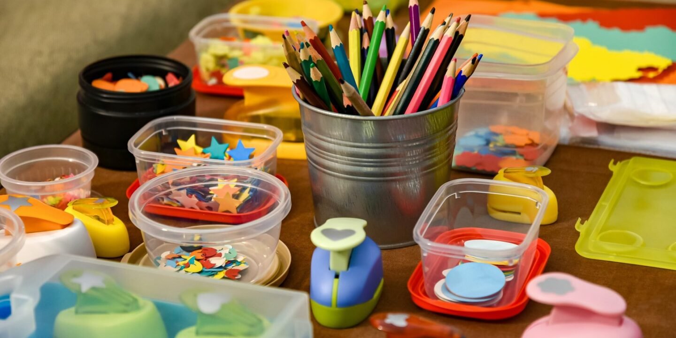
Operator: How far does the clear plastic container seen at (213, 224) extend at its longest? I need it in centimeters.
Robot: 10.9
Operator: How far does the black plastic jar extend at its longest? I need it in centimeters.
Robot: 10.2
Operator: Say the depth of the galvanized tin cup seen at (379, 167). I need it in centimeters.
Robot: 81.0
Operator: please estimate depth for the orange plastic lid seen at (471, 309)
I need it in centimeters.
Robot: 75.4
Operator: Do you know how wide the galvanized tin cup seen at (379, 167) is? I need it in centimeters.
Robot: 9.8
